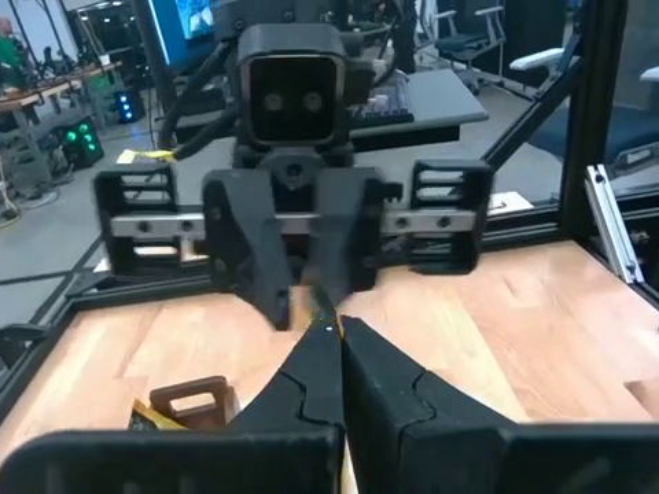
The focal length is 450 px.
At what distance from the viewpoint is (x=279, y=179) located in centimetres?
21.0

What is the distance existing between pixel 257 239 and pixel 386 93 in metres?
1.08

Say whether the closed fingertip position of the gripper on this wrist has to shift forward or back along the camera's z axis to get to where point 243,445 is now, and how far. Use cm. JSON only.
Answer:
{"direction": "back", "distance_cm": 7.6}

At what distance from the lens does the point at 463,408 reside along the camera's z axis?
6.4 cm

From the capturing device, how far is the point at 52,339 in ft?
1.85

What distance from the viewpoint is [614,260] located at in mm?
558

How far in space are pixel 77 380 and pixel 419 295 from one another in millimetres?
427

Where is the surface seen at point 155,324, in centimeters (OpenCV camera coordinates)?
(-23.5, 10.5, 58.1)

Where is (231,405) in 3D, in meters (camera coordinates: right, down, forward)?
(-0.087, 0.139, 0.383)

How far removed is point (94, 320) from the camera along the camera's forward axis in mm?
606

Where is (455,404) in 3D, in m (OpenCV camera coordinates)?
(0.018, 0.022, 0.065)

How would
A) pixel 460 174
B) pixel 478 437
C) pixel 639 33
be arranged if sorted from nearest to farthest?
pixel 478 437
pixel 460 174
pixel 639 33

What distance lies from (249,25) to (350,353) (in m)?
0.22

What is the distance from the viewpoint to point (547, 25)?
12.106 ft

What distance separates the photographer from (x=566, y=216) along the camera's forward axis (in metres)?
0.62

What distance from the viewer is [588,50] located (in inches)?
20.46

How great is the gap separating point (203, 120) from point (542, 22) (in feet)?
12.02

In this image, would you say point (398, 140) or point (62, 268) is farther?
point (62, 268)

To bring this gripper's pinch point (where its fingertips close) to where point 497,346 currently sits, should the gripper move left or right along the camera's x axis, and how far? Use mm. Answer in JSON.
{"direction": "right", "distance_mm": 172}

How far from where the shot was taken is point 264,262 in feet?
0.52

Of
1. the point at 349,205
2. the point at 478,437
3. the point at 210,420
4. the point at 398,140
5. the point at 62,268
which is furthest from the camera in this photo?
the point at 62,268

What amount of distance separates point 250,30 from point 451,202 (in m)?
0.13

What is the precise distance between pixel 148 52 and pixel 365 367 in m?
1.07

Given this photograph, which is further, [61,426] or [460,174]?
[61,426]

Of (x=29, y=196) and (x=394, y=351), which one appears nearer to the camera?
(x=394, y=351)

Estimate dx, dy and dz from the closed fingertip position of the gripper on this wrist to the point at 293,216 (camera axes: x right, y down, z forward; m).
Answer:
(-0.018, -0.035, 0.098)

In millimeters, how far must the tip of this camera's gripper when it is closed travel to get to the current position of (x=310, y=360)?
31
